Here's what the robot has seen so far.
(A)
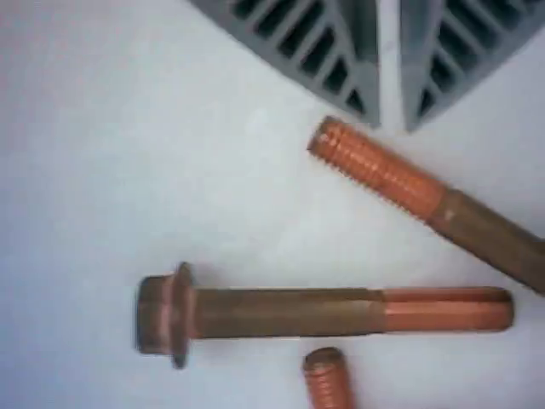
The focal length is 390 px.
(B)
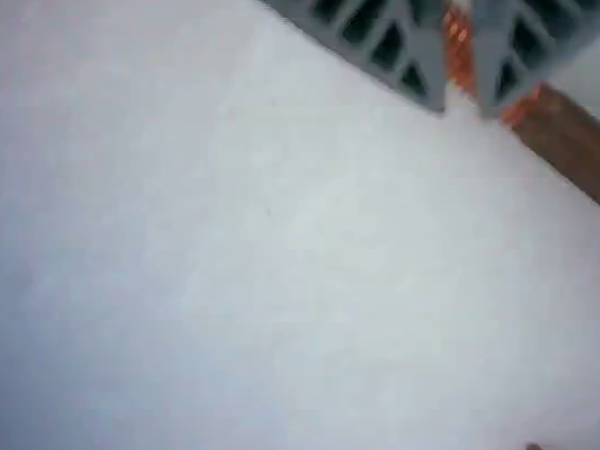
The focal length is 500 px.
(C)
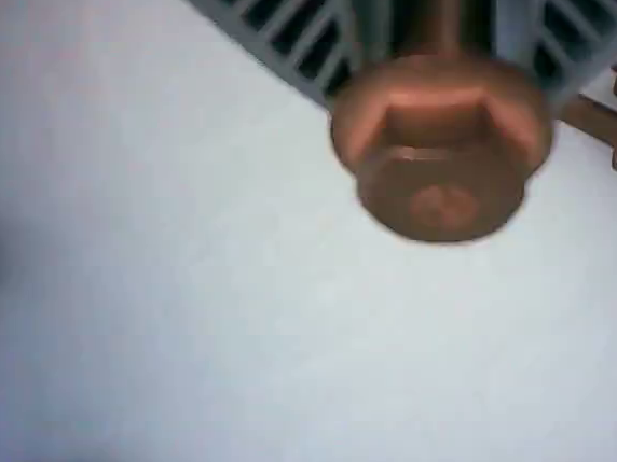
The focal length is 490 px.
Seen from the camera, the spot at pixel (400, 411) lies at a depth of 11.4 inches.
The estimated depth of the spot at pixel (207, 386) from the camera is 11.7 inches.
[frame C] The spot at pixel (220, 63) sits 12.8 inches from the camera.
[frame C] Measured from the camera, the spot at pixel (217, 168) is 12.5 inches away.
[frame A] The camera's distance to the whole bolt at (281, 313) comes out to 5.5 inches.
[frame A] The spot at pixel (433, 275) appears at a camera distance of 6.4 inches.
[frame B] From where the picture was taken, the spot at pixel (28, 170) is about 7.1 inches away.
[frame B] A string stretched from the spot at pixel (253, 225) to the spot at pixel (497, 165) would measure 3.4 inches.
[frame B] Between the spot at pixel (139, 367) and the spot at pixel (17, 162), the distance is 3.4 inches.
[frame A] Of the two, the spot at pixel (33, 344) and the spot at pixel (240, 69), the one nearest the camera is the spot at pixel (33, 344).
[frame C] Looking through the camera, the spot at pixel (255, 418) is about 11.6 inches away.
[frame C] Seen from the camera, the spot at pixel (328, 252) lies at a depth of 12.0 inches.
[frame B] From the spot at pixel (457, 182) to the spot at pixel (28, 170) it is 6.0 inches.
